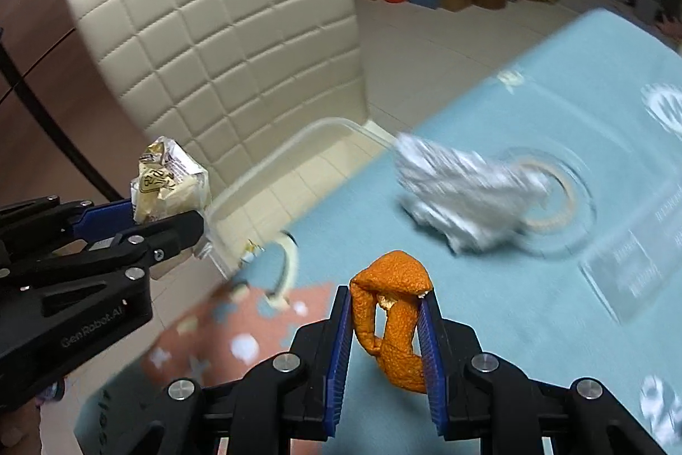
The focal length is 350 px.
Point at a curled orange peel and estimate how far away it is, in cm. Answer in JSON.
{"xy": [392, 318], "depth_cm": 10.9}
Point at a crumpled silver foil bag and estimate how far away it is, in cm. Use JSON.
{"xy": [462, 199], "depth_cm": 18.1}
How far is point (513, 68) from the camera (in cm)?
30.3
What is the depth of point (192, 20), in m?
0.358
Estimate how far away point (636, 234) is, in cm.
17.6
